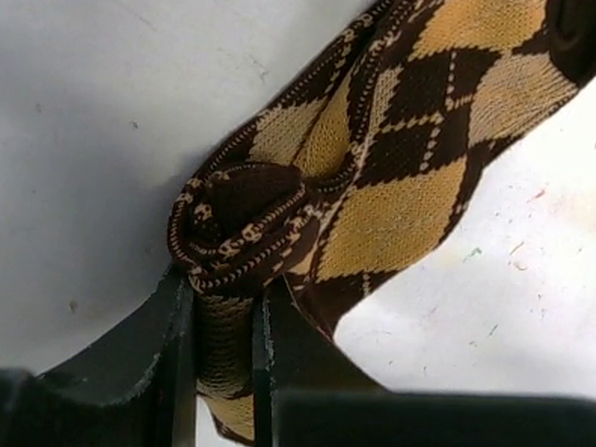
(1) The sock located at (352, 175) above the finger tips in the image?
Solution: Yes.
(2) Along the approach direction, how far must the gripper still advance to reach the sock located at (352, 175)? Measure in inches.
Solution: I'd say 1.1 in.
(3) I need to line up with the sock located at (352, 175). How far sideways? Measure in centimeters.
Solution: Something like 3.2 cm right.
